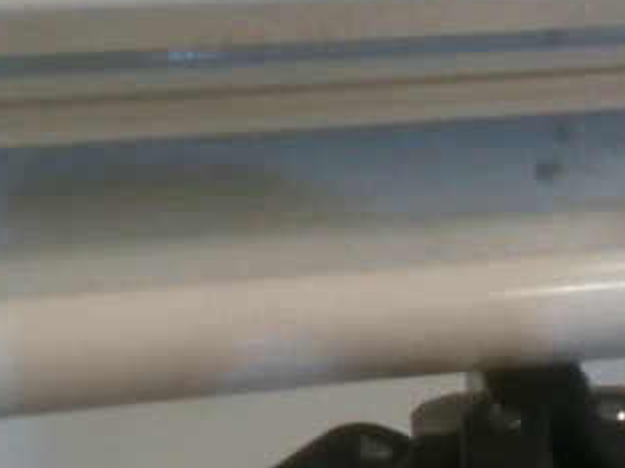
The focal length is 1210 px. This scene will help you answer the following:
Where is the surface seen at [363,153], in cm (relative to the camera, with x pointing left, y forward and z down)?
(-1.9, 45.7, -3.1)

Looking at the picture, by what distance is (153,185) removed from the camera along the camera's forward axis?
0.440 m

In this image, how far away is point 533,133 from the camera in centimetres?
46.9

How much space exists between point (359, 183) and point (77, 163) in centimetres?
10.4

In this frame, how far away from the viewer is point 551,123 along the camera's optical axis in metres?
0.471

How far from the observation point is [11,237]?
42.2 cm

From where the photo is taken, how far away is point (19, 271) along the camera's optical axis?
41.4 centimetres

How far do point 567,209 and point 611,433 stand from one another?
0.322 meters

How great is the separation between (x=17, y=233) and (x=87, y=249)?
0.025m

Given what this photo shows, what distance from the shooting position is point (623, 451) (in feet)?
0.428

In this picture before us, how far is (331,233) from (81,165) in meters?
0.095

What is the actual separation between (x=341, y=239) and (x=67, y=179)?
0.334 feet

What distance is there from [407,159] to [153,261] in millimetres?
105

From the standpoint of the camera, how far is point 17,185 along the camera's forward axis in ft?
1.426

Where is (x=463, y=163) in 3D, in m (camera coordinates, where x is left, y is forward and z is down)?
(-0.057, 0.458, -0.027)

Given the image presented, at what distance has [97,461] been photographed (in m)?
0.376

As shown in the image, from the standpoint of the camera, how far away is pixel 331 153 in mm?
455

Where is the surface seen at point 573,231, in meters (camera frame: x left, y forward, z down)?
(-0.095, 0.443, -0.001)
